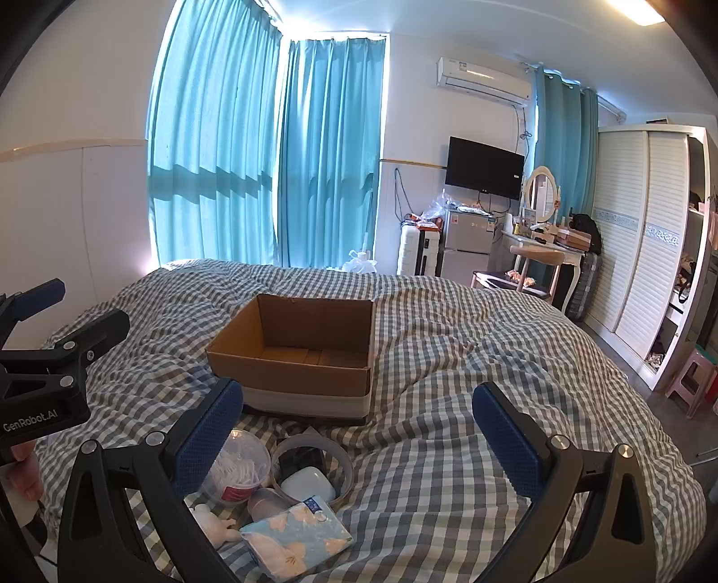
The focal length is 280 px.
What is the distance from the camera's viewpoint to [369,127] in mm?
2127

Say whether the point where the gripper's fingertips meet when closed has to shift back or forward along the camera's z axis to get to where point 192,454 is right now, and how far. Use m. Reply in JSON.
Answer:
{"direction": "back", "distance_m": 0.068}

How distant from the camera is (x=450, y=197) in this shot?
2152 millimetres

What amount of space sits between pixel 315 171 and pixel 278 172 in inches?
13.38

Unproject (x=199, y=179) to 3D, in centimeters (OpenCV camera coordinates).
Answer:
(-85.0, -64.8, 119.3)

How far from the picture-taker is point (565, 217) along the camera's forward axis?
2.087m

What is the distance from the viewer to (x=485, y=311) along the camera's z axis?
0.707 m

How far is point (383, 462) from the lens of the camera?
0.263 metres

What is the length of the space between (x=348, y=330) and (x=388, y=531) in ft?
1.220

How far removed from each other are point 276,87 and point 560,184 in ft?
9.097

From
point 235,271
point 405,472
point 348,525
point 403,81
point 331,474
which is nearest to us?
point 348,525

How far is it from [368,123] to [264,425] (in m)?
2.512

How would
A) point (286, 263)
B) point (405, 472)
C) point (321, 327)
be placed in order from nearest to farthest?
point (405, 472), point (321, 327), point (286, 263)

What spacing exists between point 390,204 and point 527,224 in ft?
4.119

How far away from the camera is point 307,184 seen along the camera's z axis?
7.697 feet

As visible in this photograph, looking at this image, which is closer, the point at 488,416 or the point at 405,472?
the point at 488,416

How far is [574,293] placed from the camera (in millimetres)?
2044

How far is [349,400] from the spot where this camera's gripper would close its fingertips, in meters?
0.227

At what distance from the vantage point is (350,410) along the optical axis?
0.345 metres

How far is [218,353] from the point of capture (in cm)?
32.5

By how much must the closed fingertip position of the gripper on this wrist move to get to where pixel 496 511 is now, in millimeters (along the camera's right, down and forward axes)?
(107, 130, 22)

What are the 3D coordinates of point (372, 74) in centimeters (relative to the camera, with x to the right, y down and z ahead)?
(12.8, -206.5, 189.6)

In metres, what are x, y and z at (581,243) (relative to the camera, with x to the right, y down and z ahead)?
(1.959, -0.509, 1.812)

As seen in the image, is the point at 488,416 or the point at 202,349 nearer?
the point at 488,416

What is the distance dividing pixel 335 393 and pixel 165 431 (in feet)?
0.714

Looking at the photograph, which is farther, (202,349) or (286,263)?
(286,263)

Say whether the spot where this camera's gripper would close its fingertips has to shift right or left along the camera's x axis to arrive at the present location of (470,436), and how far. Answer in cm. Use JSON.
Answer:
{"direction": "right", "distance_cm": 12.1}
